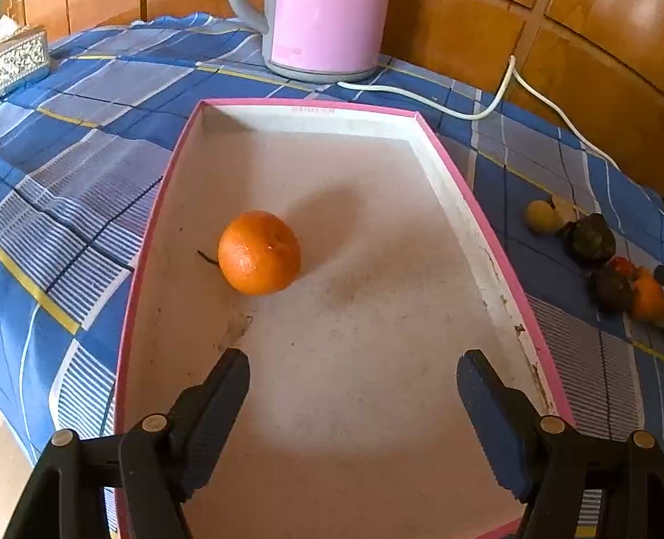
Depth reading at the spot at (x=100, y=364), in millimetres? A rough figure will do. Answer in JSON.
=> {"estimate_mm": 137}
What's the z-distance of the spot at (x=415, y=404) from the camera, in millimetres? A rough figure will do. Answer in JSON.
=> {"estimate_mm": 149}
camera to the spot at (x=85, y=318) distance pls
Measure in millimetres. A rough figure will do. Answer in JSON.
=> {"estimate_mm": 149}
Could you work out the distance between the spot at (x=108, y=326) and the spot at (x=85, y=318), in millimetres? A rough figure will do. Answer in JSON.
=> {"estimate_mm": 17}
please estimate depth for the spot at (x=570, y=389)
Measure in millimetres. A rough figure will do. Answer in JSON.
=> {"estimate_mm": 164}
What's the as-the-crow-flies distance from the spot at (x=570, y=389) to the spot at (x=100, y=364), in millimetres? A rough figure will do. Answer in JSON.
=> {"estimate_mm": 258}
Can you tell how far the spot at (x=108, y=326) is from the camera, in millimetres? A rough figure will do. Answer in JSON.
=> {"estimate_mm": 149}
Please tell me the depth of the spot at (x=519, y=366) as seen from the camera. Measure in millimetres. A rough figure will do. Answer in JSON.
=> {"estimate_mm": 157}
